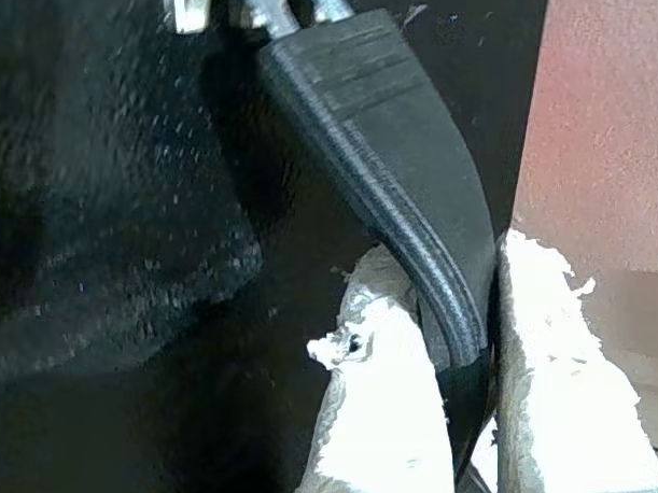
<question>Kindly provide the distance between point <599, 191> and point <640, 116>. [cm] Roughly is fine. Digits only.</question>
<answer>6</answer>
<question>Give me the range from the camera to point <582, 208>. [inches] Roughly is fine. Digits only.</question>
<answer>15</answer>
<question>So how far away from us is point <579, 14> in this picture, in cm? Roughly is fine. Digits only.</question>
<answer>29</answer>
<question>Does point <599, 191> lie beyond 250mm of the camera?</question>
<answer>yes</answer>
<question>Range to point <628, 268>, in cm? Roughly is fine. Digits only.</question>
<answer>39</answer>
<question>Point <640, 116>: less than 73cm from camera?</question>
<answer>yes</answer>
